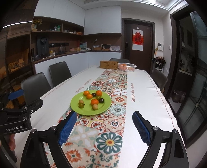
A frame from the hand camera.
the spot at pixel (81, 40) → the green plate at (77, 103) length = 2.458 m.
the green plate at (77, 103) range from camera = 0.412 m.
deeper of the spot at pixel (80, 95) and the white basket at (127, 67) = The white basket at (127, 67).
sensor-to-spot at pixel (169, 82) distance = 1.455 m.
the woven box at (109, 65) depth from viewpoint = 1.088 m.
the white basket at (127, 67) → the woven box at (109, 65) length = 0.268 m.
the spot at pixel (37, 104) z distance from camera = 0.110 m.
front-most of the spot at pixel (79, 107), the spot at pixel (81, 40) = The spot at pixel (79, 107).
